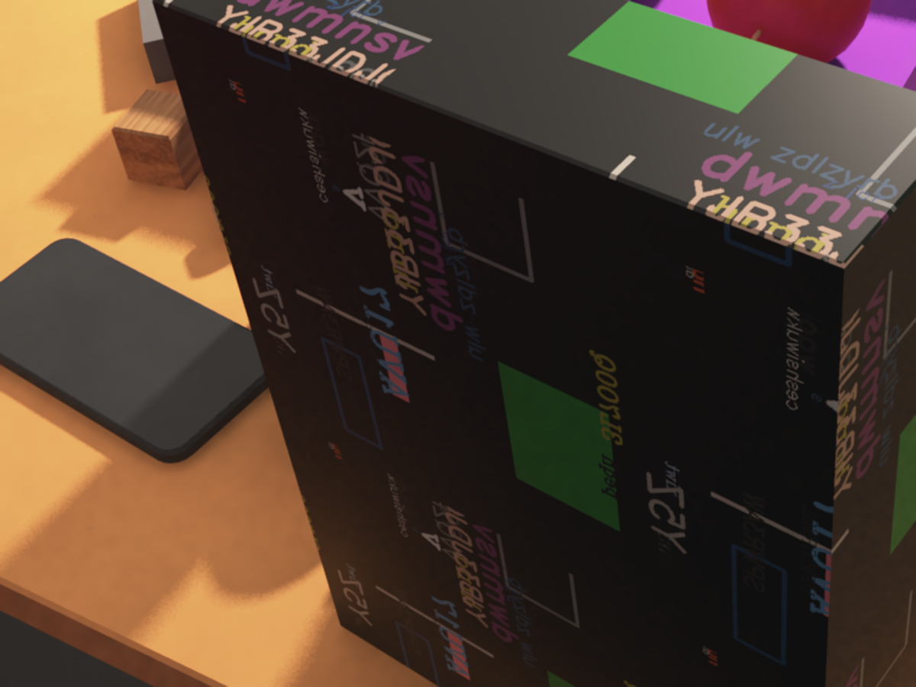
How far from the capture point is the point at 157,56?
909 mm

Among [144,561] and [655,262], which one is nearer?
[655,262]

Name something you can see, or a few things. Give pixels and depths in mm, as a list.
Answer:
- cube (158, 142): 828 mm

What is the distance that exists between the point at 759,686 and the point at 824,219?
0.551 ft

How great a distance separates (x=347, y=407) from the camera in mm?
517

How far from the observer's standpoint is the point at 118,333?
0.76 metres

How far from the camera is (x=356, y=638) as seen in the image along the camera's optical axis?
0.63 m

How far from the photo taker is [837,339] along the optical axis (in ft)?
1.14

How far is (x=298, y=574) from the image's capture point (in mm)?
660

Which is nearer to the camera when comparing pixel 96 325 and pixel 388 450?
pixel 388 450

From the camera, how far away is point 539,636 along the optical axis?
531 mm

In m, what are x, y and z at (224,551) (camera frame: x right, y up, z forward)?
(-0.095, -0.085, 0.673)

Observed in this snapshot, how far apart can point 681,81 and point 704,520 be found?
0.12 m

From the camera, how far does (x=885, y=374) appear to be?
38.0cm

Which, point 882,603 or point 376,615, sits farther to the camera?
point 376,615

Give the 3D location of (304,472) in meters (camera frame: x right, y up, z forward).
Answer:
(-0.053, -0.044, 0.570)

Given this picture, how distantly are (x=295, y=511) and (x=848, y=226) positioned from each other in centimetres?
38.4

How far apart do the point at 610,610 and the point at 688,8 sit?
0.49 meters
